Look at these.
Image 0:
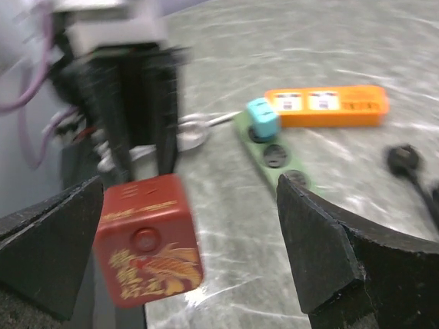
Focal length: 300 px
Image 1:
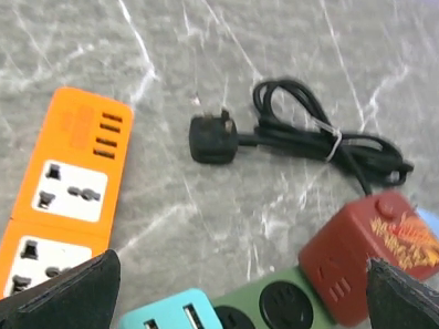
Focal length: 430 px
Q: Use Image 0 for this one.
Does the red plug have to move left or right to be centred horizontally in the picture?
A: Right
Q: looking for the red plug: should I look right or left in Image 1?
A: Right
